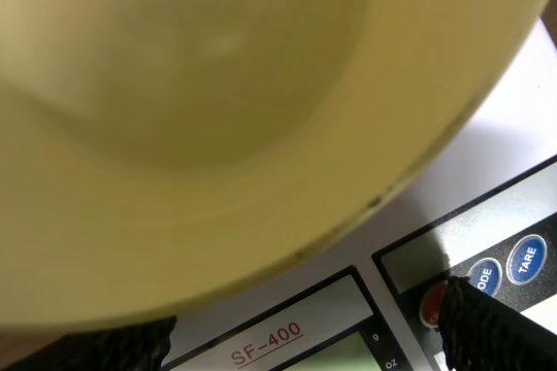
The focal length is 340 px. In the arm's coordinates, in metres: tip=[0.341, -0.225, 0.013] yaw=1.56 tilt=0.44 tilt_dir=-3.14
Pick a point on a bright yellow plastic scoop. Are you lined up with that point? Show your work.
Bright yellow plastic scoop: at (204, 128)
Spot straight below the gripper: (303, 302)
Error right in the image ≈ -0.022 m
Error up in the image ≈ 0.047 m
Image right, in the arm's axes = (cos(yaw), sin(yaw)) = (cos(1.56), sin(1.56)) = (0.011, 1.000)
Image up, in the arm's axes = (-sin(yaw), cos(yaw)) = (-1.000, 0.011)
Move = error right * image right + error up * image up = -0.022 * (0.011, 1.000) + 0.047 * (-1.000, 0.011) = (-0.047, -0.021) m
Target = tip + move = (0.341, -0.225) + (-0.047, -0.021) = (0.294, -0.246) m
Length of the move = sqrt((-0.047)^2 + (-0.021)^2) = 0.051 m
Lined up (within 0.02 m)? 0.051 >= 0.02, so no
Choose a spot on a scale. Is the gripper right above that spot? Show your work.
Scale: at (509, 217)
Spot straight below the gripper: (303, 302)
Error right in the image ≈ 0.060 m
Error up in the image ≈ 0.026 m
Image right, in the arm's axes = (cos(yaw), sin(yaw)) = (cos(1.56), sin(1.56)) = (0.011, 1.000)
Image up, in the arm's axes = (-sin(yaw), cos(yaw)) = (-1.000, 0.011)
Move = error right * image right + error up * image up = 0.060 * (0.011, 1.000) + 0.026 * (-1.000, 0.011) = (-0.025, 0.060) m
Target = tip + move = (0.341, -0.225) + (-0.025, 0.060) = (0.316, -0.165) m
Length of the move = sqrt((-0.025)^2 + 0.060^2) = 0.065 m
Lined up (within 0.02 m)? 0.065 >= 0.02, so no
